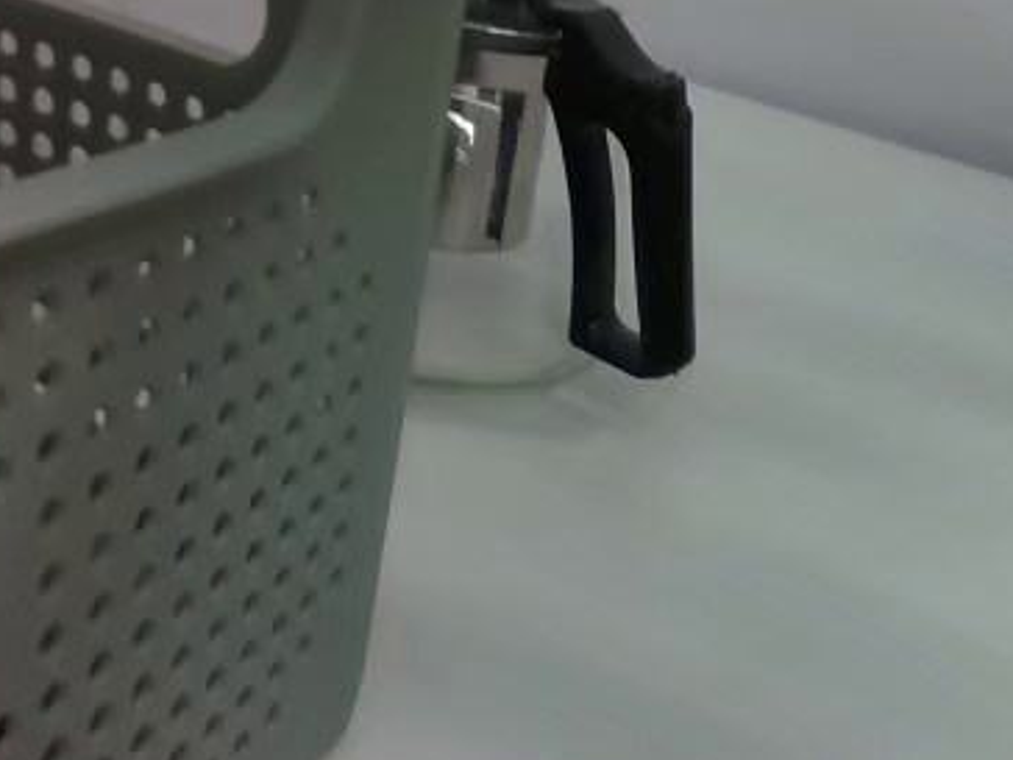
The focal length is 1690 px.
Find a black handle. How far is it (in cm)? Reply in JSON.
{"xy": [602, 84], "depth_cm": 48.6}
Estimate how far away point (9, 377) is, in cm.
21.6
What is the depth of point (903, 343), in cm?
64.0
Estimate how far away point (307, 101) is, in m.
0.247
